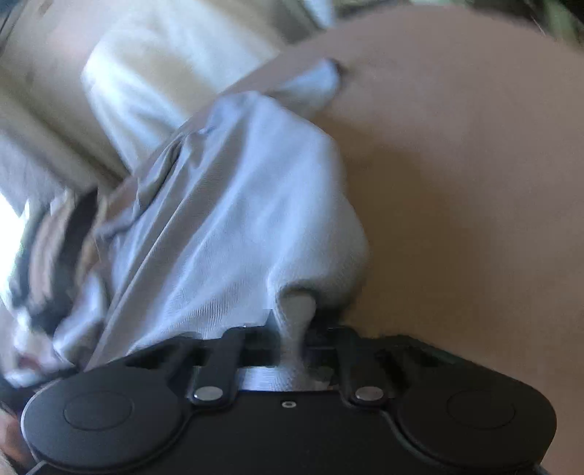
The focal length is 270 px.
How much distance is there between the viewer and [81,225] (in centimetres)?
61.8

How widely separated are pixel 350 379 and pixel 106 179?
60.75 inches

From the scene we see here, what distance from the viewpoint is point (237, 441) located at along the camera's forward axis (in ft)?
0.14

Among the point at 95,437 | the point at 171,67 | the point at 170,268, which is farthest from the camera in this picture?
the point at 171,67

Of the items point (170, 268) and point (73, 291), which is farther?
point (73, 291)

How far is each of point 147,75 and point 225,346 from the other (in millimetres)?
1120

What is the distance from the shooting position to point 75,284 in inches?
21.30

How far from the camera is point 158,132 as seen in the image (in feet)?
3.06

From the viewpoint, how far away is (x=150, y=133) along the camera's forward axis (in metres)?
0.93

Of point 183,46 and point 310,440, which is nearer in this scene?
point 310,440

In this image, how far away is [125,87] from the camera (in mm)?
760

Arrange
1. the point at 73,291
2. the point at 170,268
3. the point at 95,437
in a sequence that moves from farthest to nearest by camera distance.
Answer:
the point at 73,291 > the point at 170,268 > the point at 95,437

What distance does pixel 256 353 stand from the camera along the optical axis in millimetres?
90

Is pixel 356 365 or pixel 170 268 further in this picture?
pixel 170 268

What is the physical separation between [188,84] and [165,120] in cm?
17.6

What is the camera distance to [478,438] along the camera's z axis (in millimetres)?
35

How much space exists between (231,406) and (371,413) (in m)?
0.03

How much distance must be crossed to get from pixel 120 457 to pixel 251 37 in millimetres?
1100

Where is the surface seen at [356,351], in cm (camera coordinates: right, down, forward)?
(2.1, 2.9, 7.7)

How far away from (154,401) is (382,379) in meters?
0.06

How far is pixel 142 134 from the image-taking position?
3.044 feet

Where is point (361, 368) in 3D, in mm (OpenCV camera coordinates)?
(20, 30, 67)

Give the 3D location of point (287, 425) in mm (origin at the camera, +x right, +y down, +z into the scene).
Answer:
(0, 35, 48)
